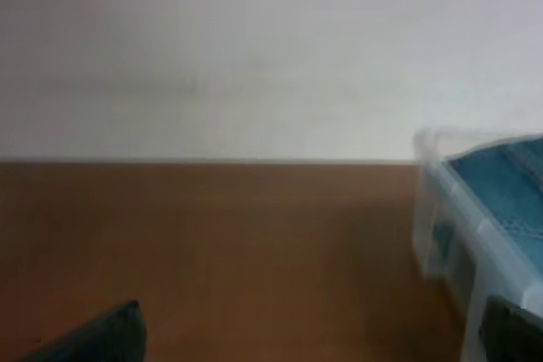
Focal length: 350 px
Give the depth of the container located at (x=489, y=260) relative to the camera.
Roughly 207 millimetres.
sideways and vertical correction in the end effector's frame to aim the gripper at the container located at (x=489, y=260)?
Right by 105 millimetres / down by 55 millimetres.
